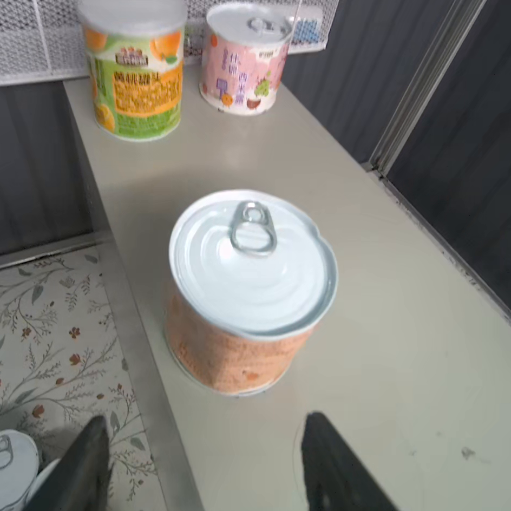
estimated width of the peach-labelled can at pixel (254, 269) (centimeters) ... 7
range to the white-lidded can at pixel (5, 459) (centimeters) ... 40
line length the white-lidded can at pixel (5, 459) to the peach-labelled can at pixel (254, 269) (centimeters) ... 41
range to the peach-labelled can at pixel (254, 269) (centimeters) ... 16
